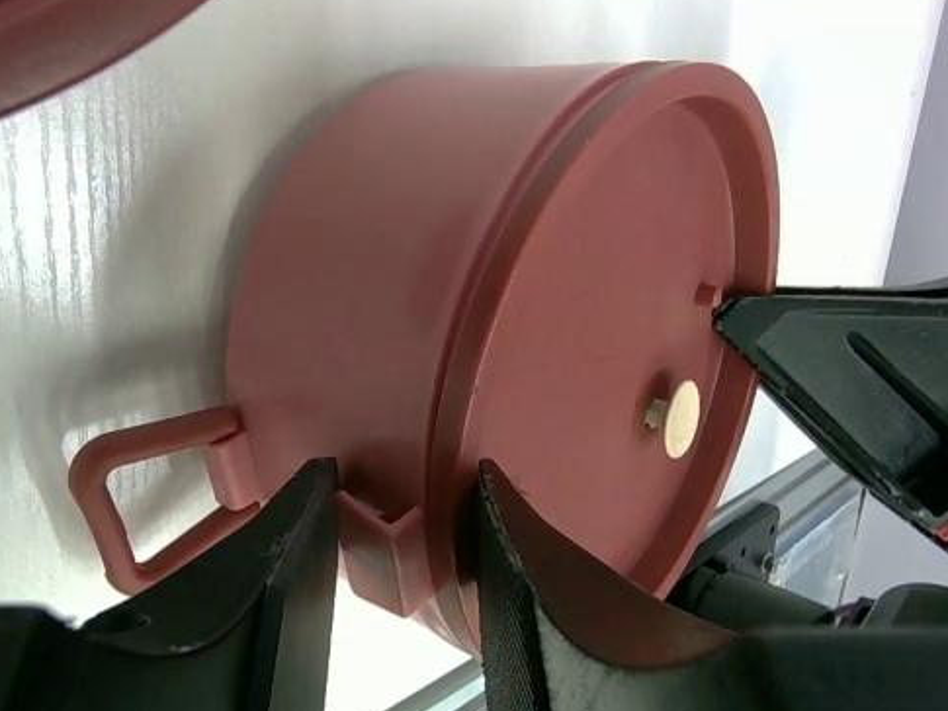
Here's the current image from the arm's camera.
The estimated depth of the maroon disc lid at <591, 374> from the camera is 17.2 cm.
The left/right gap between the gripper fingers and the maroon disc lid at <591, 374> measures 4.3 cm to the right.
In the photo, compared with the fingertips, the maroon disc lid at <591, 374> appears higher.
